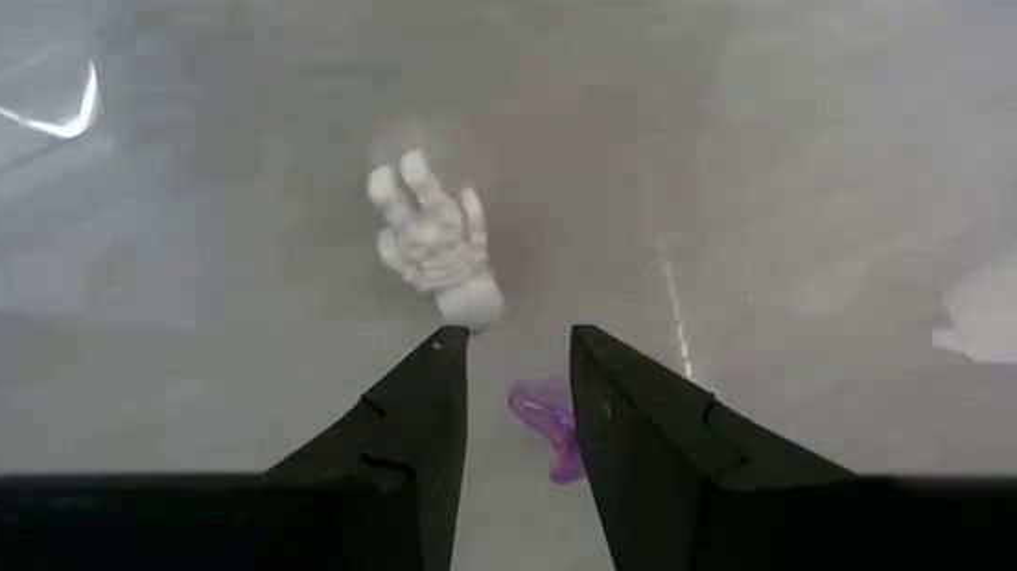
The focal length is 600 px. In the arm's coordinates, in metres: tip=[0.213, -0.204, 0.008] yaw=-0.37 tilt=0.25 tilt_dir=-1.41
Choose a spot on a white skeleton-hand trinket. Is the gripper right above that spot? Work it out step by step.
White skeleton-hand trinket: pixel (432, 245)
Spot straight below the gripper: (506, 302)
Error right in the picture ≈ -0.015 m
Error up in the picture ≈ 0.020 m
Picture right, in the arm's axes = (cos(yaw), sin(yaw)) = (cos(-0.37), sin(-0.37)) = (0.932, -0.362)
Picture up, in the arm's axes = (-sin(yaw), cos(yaw)) = (0.362, 0.932)
Move = error right · picture right + error up · picture up = -0.015 · (0.932, -0.362) + 0.020 · (0.362, 0.932) = (-0.007, 0.024) m
Target = tip + move = (0.213, -0.204) + (-0.007, 0.024) = (0.206, -0.180) m
Distance to move = √((-0.007)² + 0.024²) = 0.025 m
Lined up (within 0.02 m)? 0.025 ≥ 0.02, so no
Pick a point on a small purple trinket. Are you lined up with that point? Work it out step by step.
Small purple trinket: pixel (549, 428)
Spot straight below the gripper: (506, 302)
Error right in the picture ≈ 0.011 m
Error up in the picture ≈ -0.039 m
Picture right, in the arm's axes = (cos(yaw), sin(yaw)) = (cos(-0.37), sin(-0.37)) = (0.932, -0.362)
Picture up, in the arm's axes = (-sin(yaw), cos(yaw)) = (0.362, 0.932)
Move = error right · picture right + error up · picture up = 0.011 · (0.932, -0.362) + (-0.039) · (0.362, 0.932) = (-0.004, -0.040) m
Target = tip + move = (0.213, -0.204) + (-0.004, -0.040) = (0.209, -0.244) m
Distance to move = √((-0.004)² + (-0.040)²) = 0.040 m
Lined up (within 0.02 m)? 0.040 ≥ 0.02, so no
